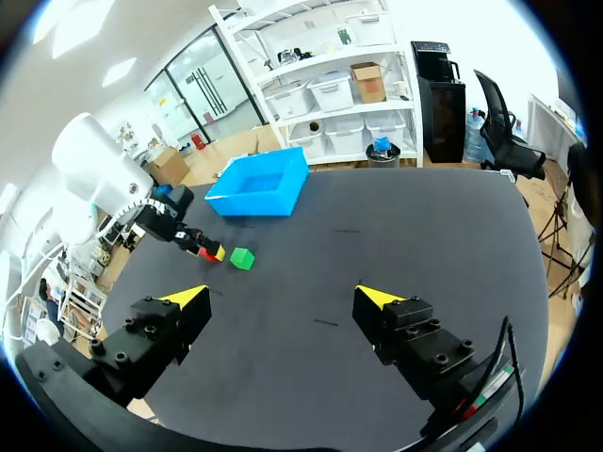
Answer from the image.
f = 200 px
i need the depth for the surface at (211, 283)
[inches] About 14.6 inches from the camera.
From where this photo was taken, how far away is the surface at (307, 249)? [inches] About 13.6 inches from the camera.
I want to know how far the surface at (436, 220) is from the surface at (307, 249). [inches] It comes to 9.2 inches.
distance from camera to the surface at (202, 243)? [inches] The camera is 13.3 inches from the surface at (202, 243).
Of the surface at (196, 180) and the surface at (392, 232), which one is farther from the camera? Looks like the surface at (196, 180).
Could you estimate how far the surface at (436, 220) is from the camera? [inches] 10.7 inches or so.
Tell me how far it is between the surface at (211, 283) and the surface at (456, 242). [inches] About 17.9 inches, straight-line.
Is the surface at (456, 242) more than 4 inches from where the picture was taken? Yes
